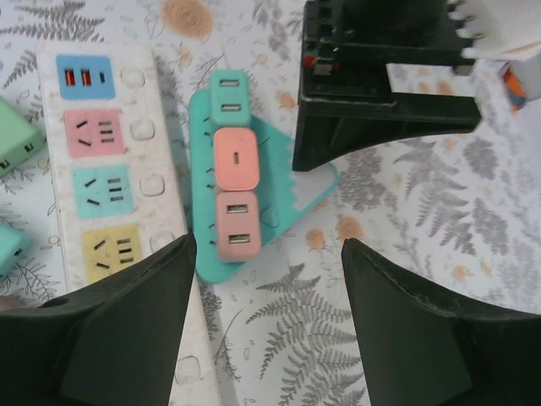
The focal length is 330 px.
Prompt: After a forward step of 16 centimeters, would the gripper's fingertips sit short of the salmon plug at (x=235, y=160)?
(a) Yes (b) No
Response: b

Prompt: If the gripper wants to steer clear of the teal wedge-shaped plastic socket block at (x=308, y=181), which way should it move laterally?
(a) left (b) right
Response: a

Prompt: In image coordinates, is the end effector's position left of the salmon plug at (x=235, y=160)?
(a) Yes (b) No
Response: b

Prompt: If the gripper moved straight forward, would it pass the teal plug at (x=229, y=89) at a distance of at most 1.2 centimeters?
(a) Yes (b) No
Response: b

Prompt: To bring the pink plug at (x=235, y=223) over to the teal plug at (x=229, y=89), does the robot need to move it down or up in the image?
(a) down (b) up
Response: b

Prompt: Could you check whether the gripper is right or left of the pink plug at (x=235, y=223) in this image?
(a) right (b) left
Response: a

